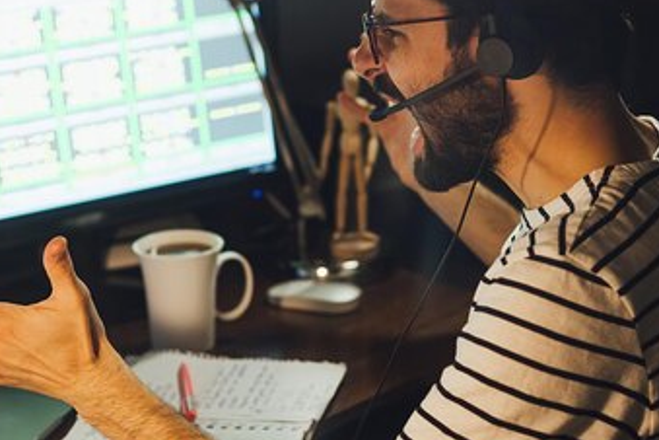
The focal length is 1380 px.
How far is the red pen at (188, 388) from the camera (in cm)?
150.3
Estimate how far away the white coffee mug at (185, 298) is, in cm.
165.6
